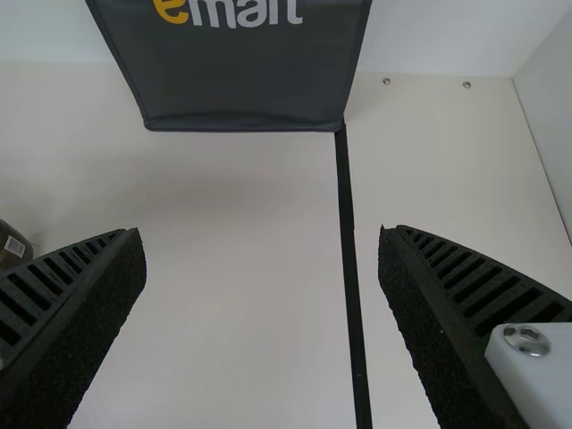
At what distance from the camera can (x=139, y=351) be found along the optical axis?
0.395 meters

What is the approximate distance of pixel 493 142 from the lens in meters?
0.549

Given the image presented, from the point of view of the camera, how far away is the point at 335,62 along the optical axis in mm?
422

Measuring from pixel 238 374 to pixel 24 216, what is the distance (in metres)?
0.348

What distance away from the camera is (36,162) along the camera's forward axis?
1.621ft

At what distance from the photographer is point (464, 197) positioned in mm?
504

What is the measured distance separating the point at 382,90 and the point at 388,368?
427 mm

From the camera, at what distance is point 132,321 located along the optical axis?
0.408 meters

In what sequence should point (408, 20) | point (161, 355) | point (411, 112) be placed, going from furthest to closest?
point (411, 112) > point (408, 20) > point (161, 355)

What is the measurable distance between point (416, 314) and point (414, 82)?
1.956ft

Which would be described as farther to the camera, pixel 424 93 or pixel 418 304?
pixel 424 93

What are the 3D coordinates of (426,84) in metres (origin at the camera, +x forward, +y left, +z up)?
(0.596, -0.239, 0.222)

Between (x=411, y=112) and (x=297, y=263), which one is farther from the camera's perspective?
(x=411, y=112)

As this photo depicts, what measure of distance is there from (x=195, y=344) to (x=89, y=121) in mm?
370

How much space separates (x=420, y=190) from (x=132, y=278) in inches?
18.35

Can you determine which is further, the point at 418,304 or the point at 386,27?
the point at 386,27

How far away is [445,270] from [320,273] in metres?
0.359

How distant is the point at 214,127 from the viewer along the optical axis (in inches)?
20.40

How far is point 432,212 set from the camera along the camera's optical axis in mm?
490

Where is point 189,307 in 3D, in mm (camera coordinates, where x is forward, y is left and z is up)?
(418, 117, -112)

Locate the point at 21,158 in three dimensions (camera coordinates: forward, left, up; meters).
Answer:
(0.496, 0.378, 0.079)

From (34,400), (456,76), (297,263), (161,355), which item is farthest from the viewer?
(456,76)

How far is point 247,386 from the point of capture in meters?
0.385
